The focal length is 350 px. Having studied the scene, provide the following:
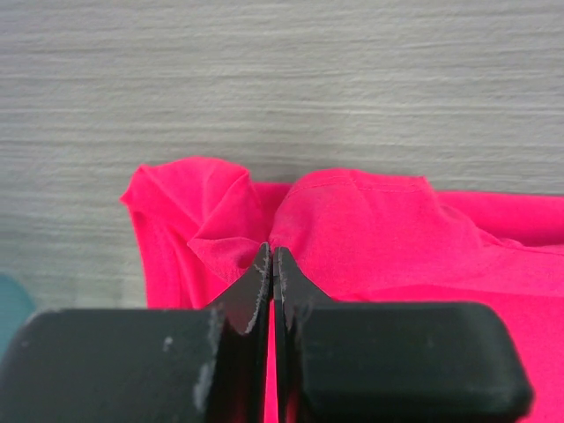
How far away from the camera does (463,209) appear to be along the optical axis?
22.9 cm

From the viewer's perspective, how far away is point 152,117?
0.885 ft

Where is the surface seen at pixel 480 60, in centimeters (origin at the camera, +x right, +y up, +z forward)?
(14.3, 11.1, 24.8)

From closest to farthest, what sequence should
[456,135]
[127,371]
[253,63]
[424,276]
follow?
[127,371] → [424,276] → [456,135] → [253,63]

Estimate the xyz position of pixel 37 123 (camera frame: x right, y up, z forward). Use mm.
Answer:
(-201, 73, 280)

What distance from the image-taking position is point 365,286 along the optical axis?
227 mm

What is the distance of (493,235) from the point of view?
225 mm

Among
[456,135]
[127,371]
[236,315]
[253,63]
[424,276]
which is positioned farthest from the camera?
[253,63]

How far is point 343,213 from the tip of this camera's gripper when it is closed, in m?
0.090

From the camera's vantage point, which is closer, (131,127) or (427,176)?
(427,176)

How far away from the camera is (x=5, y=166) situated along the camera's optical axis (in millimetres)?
278

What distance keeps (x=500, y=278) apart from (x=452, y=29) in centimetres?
18.1

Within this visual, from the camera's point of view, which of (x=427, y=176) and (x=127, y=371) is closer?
(x=127, y=371)

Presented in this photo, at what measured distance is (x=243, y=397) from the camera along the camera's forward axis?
59 mm

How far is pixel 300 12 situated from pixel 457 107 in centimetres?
13.9

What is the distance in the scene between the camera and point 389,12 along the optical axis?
0.852 feet

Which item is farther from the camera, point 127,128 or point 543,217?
point 127,128

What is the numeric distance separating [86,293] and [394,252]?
0.736 ft

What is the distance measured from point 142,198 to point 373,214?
0.164 m

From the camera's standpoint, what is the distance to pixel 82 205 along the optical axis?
0.874 feet

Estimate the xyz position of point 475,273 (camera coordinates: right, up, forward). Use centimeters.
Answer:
(12.3, -3.8, 21.9)

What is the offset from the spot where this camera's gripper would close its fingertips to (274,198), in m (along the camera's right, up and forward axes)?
(-0.002, 0.028, 0.092)

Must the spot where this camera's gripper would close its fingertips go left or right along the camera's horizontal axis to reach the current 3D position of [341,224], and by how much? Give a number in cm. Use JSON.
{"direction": "right", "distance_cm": 4.1}

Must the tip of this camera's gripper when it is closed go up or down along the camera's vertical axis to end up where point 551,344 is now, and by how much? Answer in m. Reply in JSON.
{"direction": "down", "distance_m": 0.064}

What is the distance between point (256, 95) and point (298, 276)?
190mm

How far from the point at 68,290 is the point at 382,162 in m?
0.251

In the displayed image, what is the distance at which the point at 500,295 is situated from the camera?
0.222 metres
